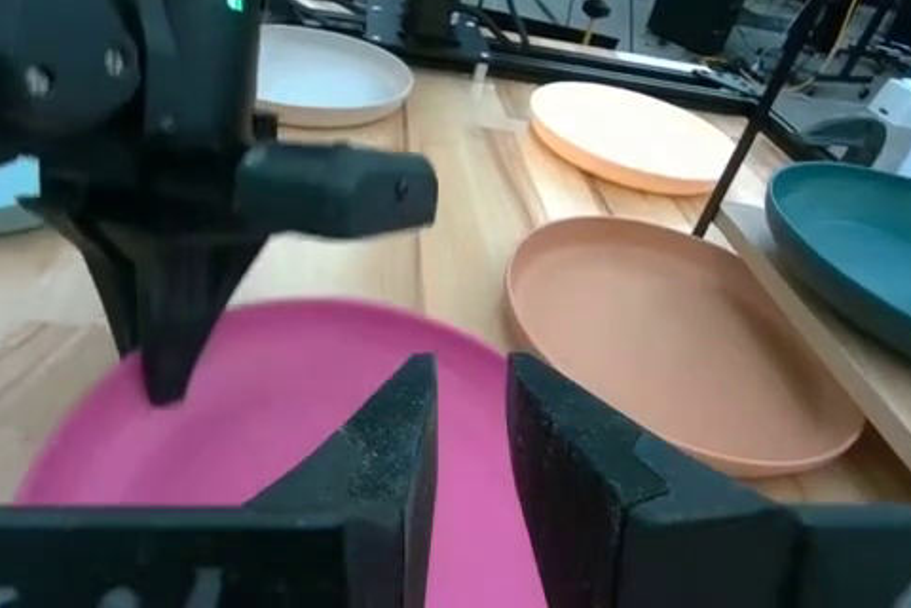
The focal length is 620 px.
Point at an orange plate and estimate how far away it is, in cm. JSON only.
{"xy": [644, 310], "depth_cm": 35.4}
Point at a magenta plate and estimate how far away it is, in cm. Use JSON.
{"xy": [298, 360], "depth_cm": 25.7}
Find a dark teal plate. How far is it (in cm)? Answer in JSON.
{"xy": [910, 255], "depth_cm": 35.5}
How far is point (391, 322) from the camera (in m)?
0.271
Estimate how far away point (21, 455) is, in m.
0.217
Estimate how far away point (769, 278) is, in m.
0.327
